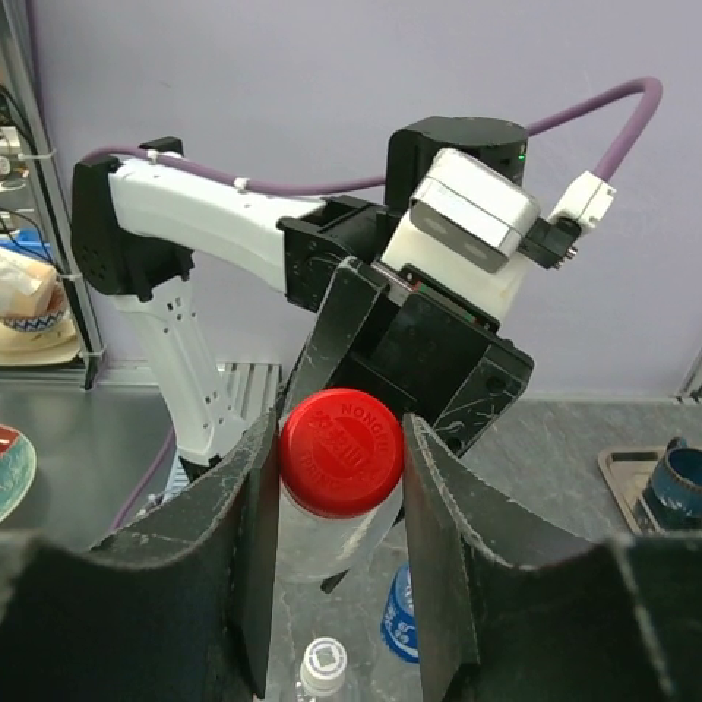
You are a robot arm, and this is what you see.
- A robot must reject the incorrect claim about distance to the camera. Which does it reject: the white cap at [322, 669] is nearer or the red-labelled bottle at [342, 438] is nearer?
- the white cap is nearer
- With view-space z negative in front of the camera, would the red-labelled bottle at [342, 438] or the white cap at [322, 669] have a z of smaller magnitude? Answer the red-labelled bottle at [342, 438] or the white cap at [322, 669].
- the red-labelled bottle
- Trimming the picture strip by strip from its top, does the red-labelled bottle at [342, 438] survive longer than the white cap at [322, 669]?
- no
